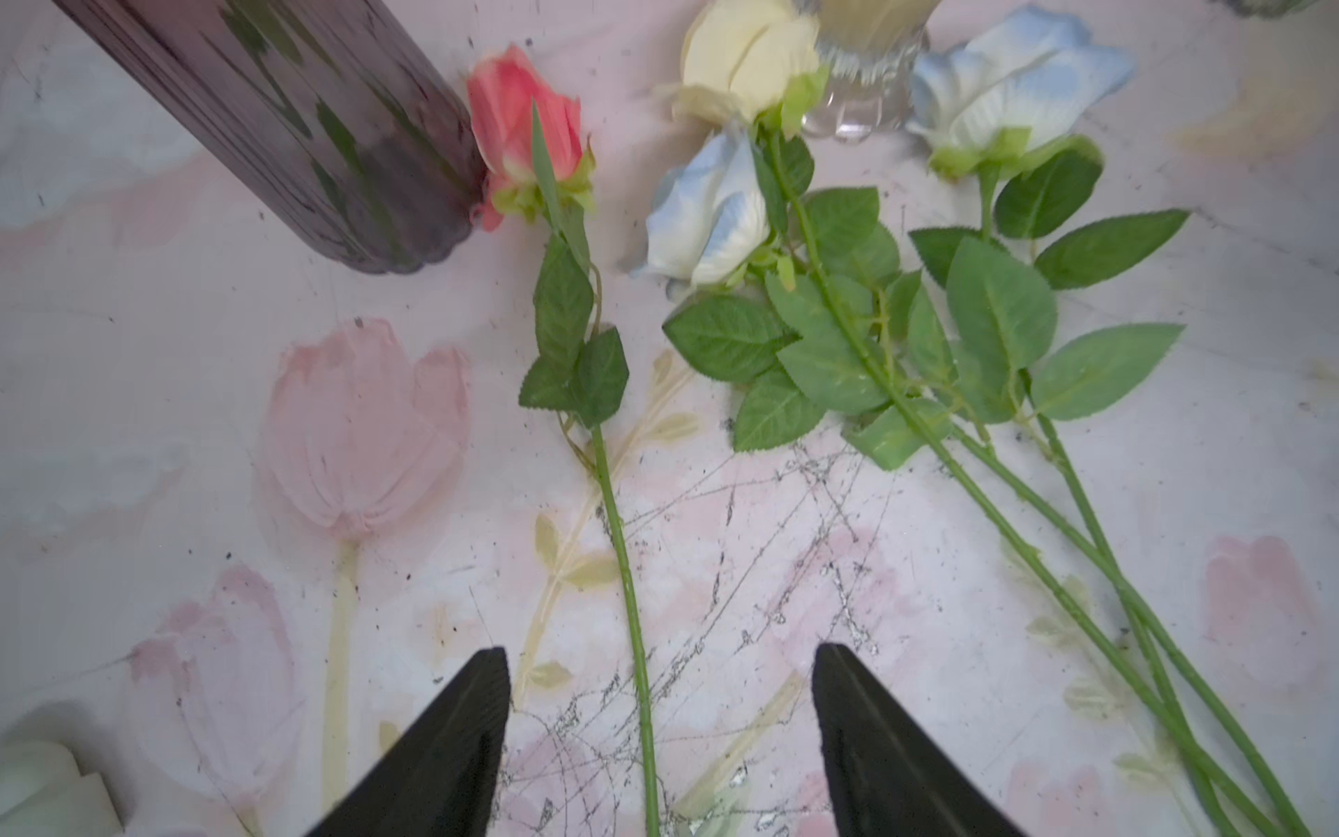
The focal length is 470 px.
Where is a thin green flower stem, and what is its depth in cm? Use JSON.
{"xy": [597, 437], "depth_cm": 23.2}
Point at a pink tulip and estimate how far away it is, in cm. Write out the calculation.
Position in the image: (216, 704)
Edge pixels: (162, 624), (292, 754)
Apparent span = sqrt((292 - 162)**2 + (754 - 624)**2) = 184 px
Actual span ~ 9.2 cm
Depth = focal length * actual span / apparent span = 470 * 9.2 / 184 = 23.5 cm
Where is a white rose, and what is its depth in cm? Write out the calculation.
Position in the image: (750, 39)
Edge pixels: (681, 62), (819, 62)
Apparent span = 819 - 681 = 138 px
Actual span ~ 6.8 cm
Depth = focal length * actual span / apparent span = 470 * 6.8 / 138 = 23.2 cm
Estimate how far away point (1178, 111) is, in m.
0.260
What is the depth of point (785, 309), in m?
0.230
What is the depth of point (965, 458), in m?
0.237
